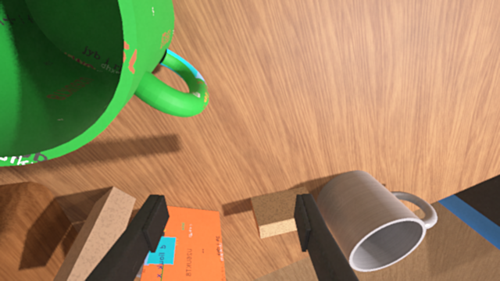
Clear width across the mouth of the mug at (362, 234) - 72 mm
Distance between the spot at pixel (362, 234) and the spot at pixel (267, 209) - 87 mm
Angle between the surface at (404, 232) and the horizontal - 90°
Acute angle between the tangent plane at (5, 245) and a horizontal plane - 90°
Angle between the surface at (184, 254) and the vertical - 0°
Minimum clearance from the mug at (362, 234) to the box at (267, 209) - 17 mm
